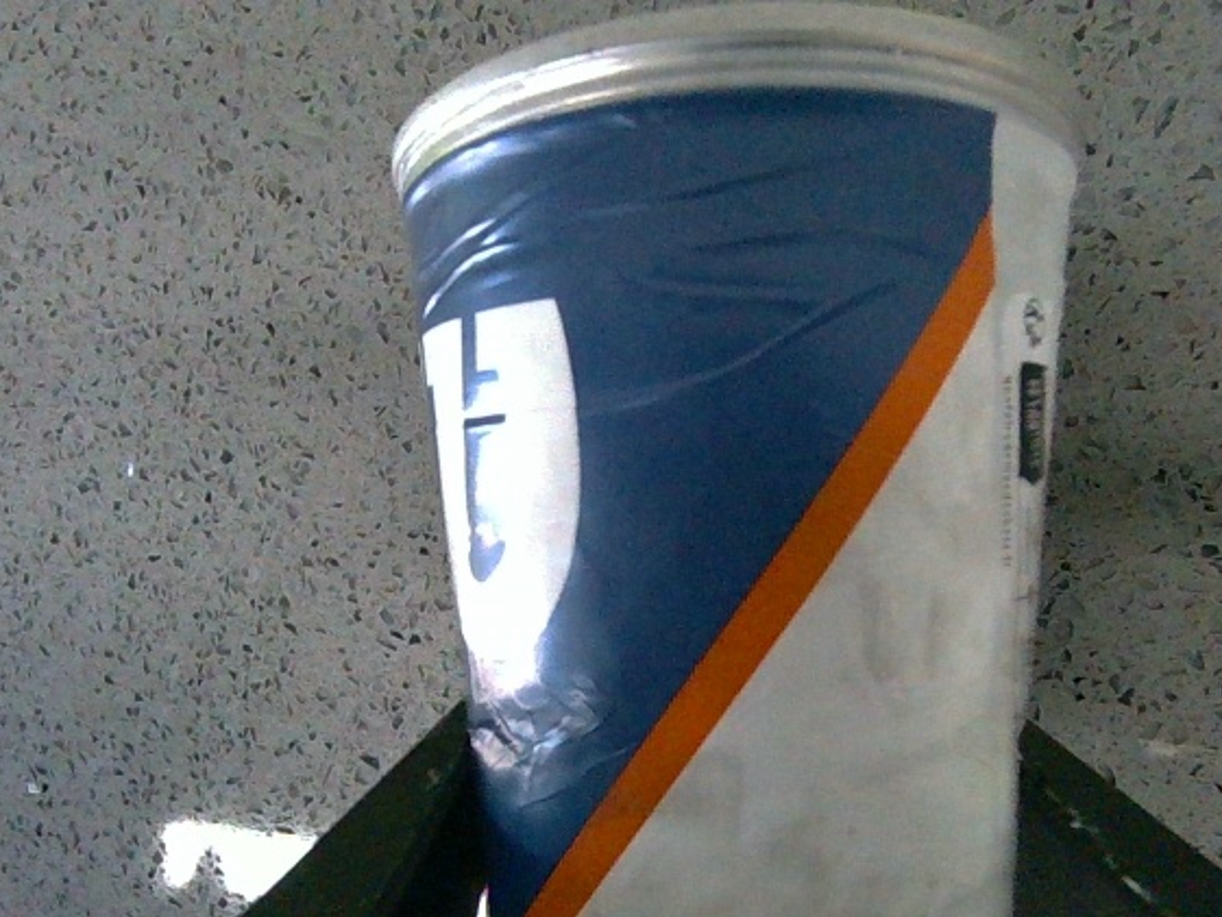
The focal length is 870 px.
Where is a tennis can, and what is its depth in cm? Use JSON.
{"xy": [754, 547], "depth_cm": 7.0}
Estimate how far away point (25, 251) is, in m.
0.18
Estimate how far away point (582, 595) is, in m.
0.07
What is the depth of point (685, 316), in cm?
6.8
